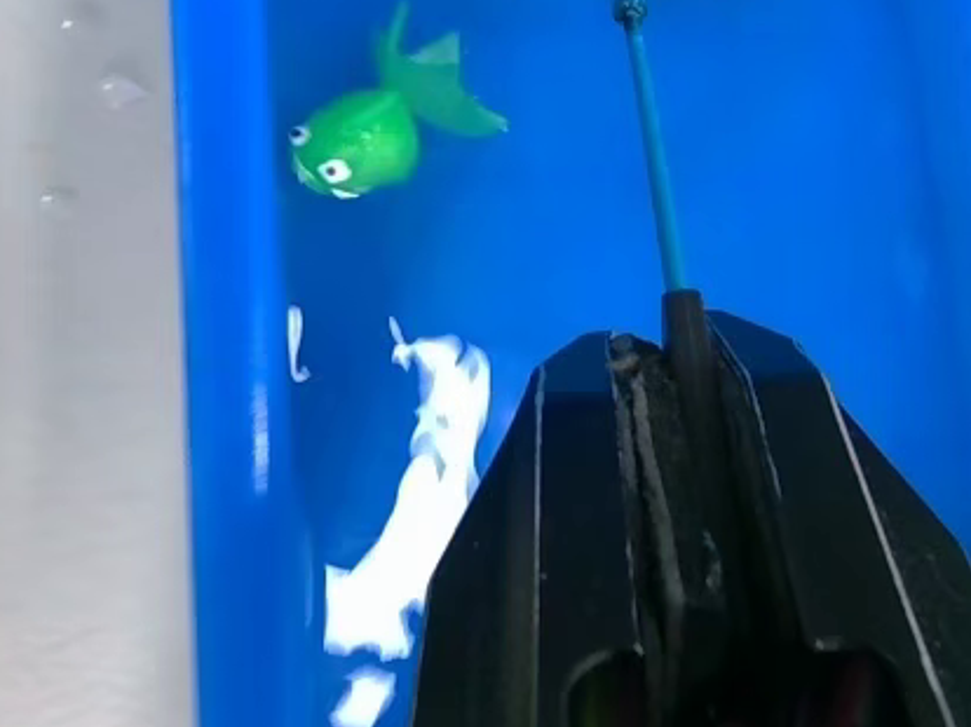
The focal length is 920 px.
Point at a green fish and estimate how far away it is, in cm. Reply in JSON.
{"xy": [376, 137], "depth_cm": 15.6}
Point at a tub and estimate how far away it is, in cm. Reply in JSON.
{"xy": [233, 423], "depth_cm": 10.7}
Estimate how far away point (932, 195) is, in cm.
20.6
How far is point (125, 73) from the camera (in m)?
0.165
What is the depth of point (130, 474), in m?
0.152
